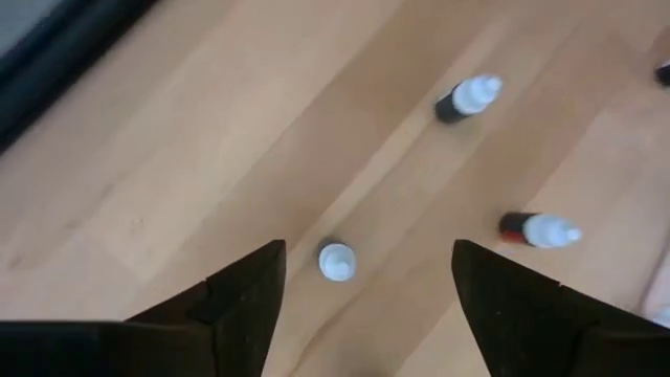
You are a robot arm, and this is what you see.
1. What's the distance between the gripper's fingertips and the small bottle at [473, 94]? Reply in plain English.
The Euclidean distance from the gripper fingertips to the small bottle at [473, 94] is 4.6 inches.
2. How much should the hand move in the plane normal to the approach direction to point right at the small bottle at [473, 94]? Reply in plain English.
The in-plane displacement from the gripper axis to the small bottle at [473, 94] amounts to 2.4 inches right and 1.7 inches up.
